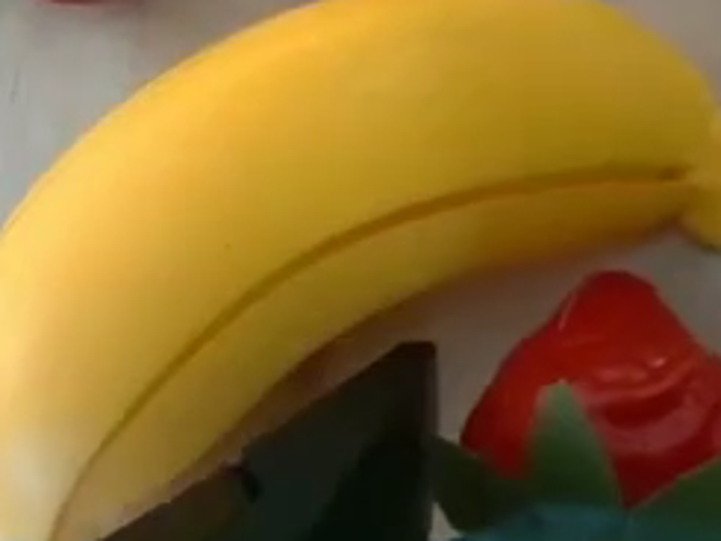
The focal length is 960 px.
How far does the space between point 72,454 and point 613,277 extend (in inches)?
2.34

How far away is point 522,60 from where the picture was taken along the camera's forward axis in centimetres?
9.3

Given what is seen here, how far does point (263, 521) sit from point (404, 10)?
53mm

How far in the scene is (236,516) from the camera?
70 millimetres

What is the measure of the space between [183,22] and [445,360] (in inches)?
2.36

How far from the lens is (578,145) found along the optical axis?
0.093 m

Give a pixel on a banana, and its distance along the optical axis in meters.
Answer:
(322,224), 0.095 meters

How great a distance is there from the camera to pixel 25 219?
0.355 feet

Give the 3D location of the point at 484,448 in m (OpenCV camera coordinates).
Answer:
(0.013, 0.018, 0.099)

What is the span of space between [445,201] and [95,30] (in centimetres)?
7.1

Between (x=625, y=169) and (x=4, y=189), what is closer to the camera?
(x=625, y=169)

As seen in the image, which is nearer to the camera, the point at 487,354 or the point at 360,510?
the point at 360,510

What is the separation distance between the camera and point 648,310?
0.100m

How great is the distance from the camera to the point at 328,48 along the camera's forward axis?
97 mm

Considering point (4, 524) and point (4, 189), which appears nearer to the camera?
point (4, 524)

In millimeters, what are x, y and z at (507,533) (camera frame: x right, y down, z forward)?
(15, 26, 96)

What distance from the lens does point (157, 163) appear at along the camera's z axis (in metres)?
0.099

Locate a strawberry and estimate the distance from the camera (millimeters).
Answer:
[613, 395], 93 millimeters

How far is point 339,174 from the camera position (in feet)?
0.308
